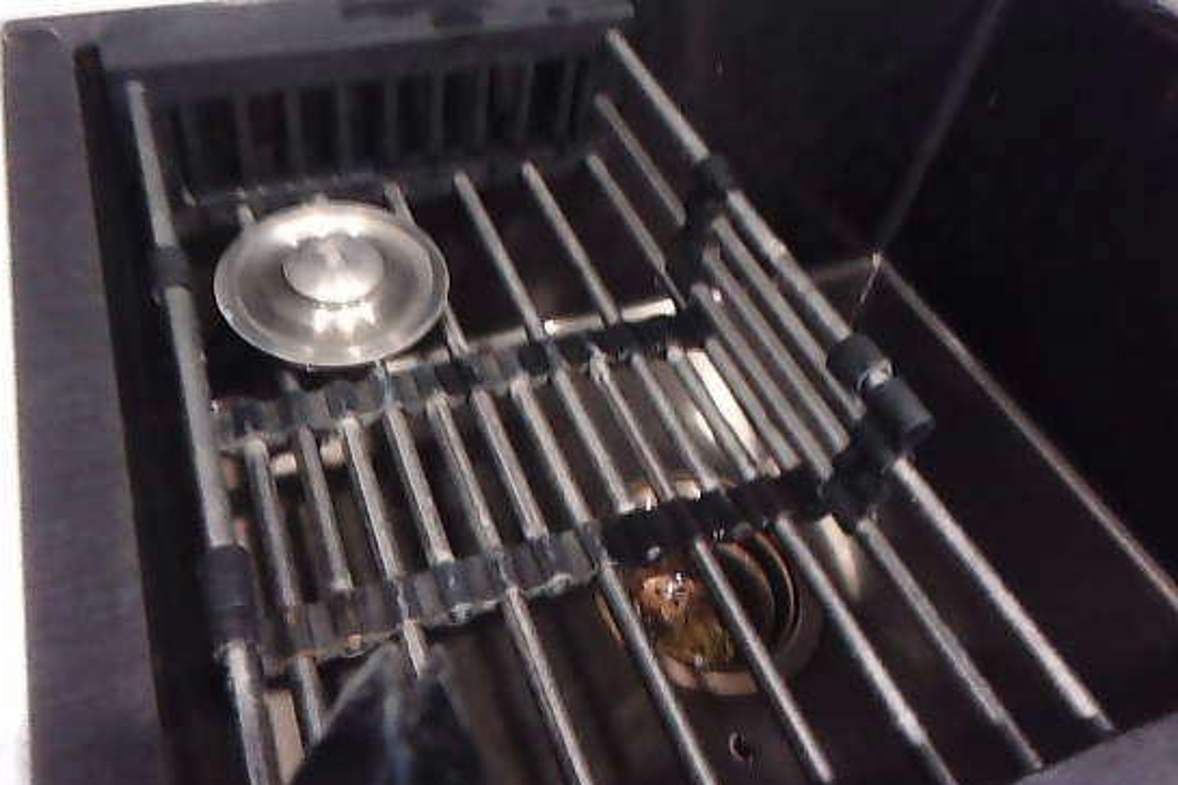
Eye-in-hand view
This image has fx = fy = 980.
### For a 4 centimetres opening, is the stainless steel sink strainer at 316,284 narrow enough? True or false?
false

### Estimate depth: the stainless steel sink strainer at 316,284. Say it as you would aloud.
thirty-six centimetres

